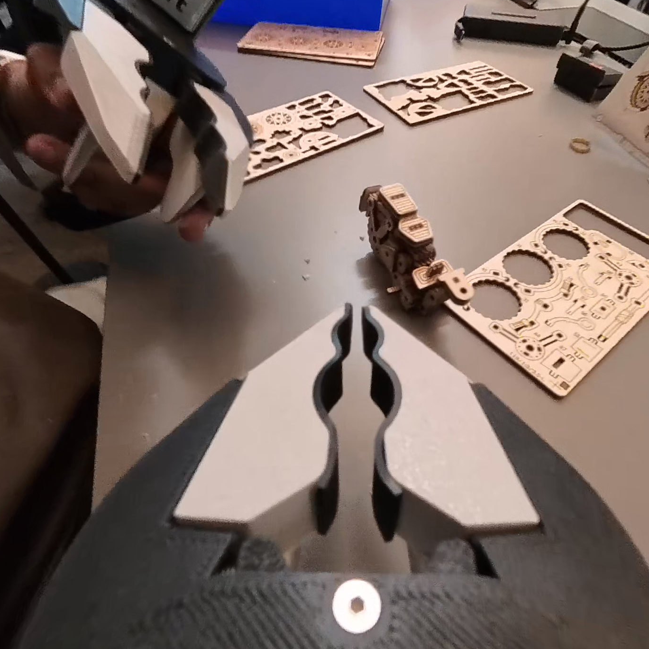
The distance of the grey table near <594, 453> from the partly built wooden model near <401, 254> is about 0.142m.
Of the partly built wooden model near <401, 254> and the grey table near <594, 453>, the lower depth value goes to the grey table.
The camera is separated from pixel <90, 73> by 0.147m.
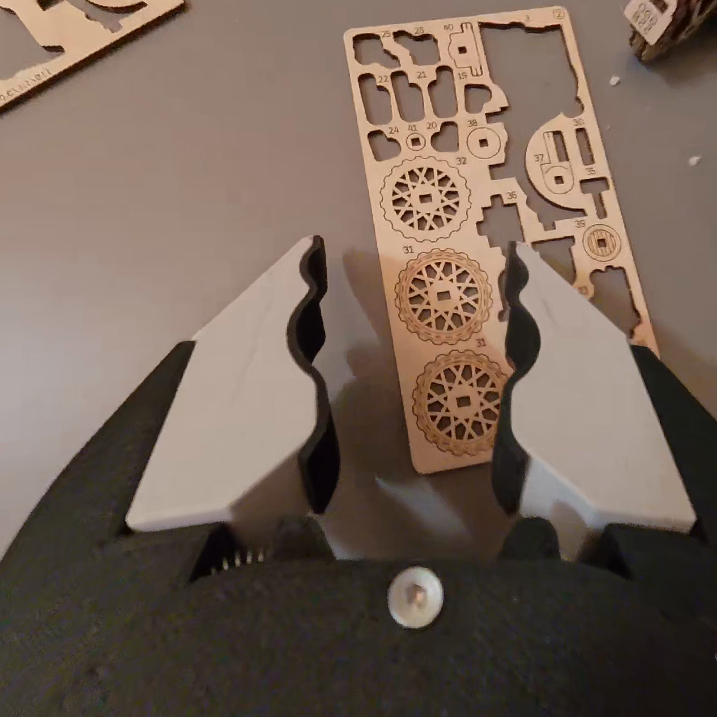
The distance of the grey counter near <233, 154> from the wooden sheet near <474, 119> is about 0.092m.
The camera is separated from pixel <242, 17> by 0.168m.
